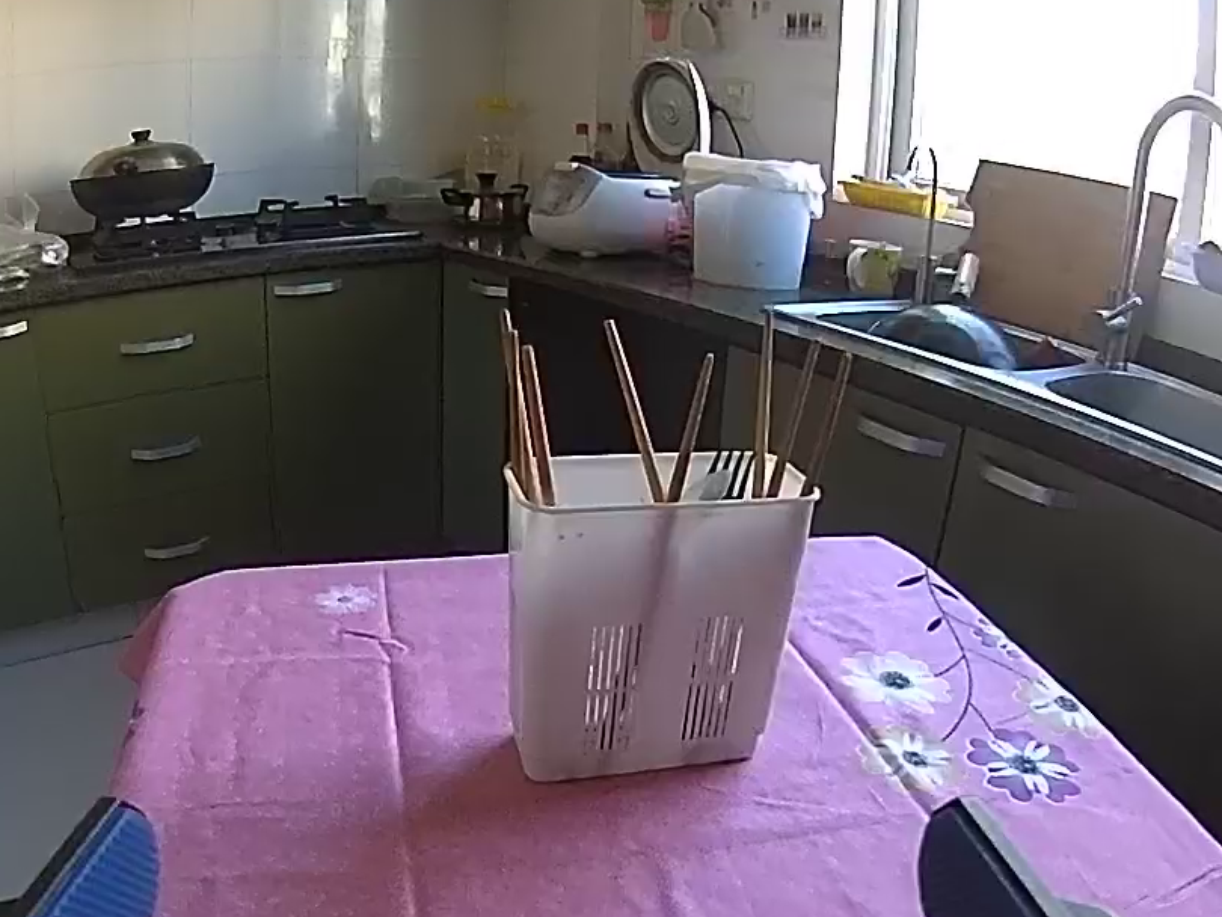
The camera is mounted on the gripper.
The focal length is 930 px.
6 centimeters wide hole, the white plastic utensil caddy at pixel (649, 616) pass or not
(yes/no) No
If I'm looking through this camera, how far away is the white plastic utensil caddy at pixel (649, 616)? 17.1 inches
